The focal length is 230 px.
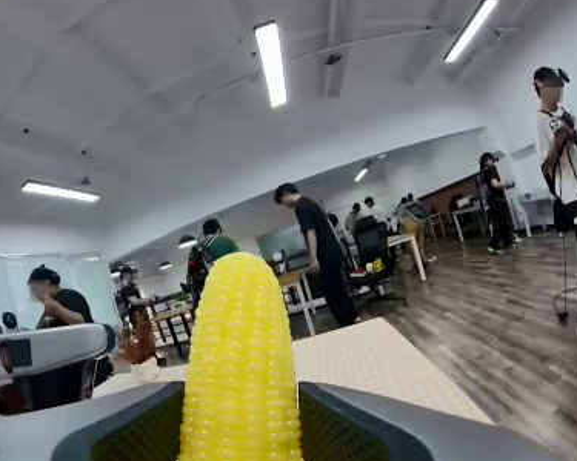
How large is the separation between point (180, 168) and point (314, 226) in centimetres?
289.4

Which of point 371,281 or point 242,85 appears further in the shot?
point 242,85

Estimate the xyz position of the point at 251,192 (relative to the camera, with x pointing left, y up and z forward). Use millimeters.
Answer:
(611, 647, 3916)

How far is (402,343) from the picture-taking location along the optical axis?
1.814 feet

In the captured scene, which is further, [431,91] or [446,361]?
[431,91]

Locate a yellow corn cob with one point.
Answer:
[243, 437]

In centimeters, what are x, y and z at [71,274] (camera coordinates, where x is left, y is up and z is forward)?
(369.0, -64.9, 287.3)

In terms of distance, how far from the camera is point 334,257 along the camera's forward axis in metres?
2.419

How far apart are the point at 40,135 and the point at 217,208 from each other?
2948 millimetres

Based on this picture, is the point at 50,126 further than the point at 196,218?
No

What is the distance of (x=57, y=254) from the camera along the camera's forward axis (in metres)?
2.723

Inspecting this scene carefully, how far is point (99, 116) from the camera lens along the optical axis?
238.5 centimetres

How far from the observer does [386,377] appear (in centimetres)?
43.2

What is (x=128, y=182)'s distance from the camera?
3952 millimetres

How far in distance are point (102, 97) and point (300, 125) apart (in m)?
3.003

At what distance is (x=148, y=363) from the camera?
2.208 feet

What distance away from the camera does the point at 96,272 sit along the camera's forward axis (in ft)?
11.349

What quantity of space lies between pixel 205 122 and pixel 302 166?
1769 mm
